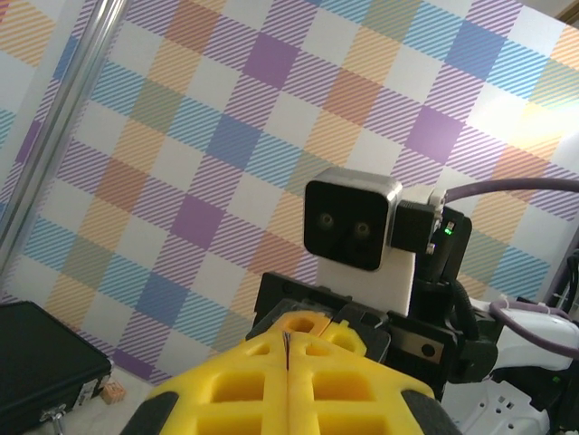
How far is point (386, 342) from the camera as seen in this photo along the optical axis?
14.5 centimetres

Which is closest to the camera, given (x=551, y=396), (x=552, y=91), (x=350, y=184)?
(x=350, y=184)

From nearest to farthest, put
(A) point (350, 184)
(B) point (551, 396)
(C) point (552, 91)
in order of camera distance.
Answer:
1. (A) point (350, 184)
2. (B) point (551, 396)
3. (C) point (552, 91)

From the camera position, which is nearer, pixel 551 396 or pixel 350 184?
pixel 350 184

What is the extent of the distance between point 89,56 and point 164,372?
25.54 inches

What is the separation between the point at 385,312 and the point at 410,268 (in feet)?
0.092

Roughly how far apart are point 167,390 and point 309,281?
653 millimetres

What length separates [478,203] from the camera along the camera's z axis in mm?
683

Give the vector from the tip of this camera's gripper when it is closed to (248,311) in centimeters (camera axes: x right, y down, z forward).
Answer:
(-7.3, 15.1, 62.2)

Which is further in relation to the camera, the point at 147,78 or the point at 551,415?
the point at 147,78

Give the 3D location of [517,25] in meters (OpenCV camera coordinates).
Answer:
(0.448, -0.369, 0.674)

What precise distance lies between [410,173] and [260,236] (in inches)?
12.54

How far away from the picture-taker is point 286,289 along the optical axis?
7.54 inches

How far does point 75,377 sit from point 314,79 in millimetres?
637

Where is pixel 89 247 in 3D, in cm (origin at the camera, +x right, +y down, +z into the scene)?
(-40.5, 6.0, 73.1)

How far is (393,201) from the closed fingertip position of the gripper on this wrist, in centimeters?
9.0

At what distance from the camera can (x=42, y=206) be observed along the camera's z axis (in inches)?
28.89

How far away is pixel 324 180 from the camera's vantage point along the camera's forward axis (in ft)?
0.537

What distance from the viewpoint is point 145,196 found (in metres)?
0.724

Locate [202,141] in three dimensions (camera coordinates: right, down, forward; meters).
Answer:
(-0.165, -0.155, 0.715)

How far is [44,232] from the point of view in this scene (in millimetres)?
734

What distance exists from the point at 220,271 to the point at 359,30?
0.548m

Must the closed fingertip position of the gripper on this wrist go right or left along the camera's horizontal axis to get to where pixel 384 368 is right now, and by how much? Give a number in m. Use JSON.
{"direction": "right", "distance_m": 0.019}

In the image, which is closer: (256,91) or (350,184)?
(350,184)

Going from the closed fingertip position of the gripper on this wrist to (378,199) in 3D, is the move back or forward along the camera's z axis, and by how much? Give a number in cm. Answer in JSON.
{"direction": "forward", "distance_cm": 6.1}

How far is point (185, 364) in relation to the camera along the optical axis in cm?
72.0

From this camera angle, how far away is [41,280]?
73.5 cm
